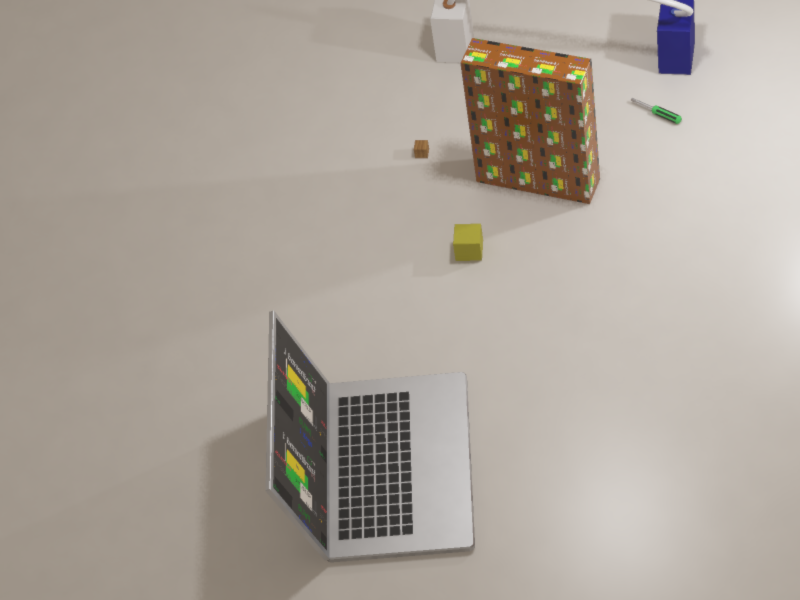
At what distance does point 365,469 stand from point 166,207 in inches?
26.44

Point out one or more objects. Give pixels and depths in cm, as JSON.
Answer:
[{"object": "laptop", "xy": [368, 458], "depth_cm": 348.5}, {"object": "cube", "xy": [421, 148], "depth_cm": 386.3}]

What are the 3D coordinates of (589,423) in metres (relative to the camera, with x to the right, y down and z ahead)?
(0.289, 0.188, 3.494)

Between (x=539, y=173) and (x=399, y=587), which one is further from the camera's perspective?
(x=539, y=173)

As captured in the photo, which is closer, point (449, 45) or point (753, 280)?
point (753, 280)

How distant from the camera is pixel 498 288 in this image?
368.2cm

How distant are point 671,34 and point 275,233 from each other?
746mm

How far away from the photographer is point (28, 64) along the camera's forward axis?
4.14 meters

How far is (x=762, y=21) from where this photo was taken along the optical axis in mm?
3989

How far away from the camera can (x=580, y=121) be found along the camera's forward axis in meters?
3.62

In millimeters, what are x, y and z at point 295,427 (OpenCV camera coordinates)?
(-155, 189, 3395)

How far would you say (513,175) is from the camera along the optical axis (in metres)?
3.78

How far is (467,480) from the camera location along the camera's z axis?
3.44m

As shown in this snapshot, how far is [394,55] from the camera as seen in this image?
4041 mm

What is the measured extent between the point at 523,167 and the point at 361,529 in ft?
2.33

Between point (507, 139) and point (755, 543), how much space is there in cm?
80.3

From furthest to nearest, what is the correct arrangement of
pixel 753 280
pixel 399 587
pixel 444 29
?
pixel 444 29 > pixel 753 280 > pixel 399 587

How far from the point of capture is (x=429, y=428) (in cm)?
350.9
